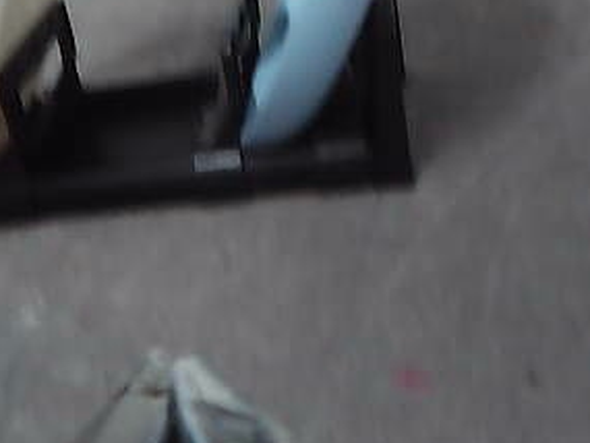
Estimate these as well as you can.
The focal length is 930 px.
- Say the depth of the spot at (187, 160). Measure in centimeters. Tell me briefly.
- The spot at (187, 160) sits 42.9 cm from the camera.
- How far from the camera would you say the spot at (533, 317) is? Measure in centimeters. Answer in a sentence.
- The range from the camera to the spot at (533, 317) is 33.0 cm.
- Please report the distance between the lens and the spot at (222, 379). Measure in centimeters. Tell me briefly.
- The spot at (222, 379) sits 32.8 cm from the camera.
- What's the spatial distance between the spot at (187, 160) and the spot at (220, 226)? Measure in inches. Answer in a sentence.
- The direct distance between the spot at (187, 160) and the spot at (220, 226) works out to 1.6 in.
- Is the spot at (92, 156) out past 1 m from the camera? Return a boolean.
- False
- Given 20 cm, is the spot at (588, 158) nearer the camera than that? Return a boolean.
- False
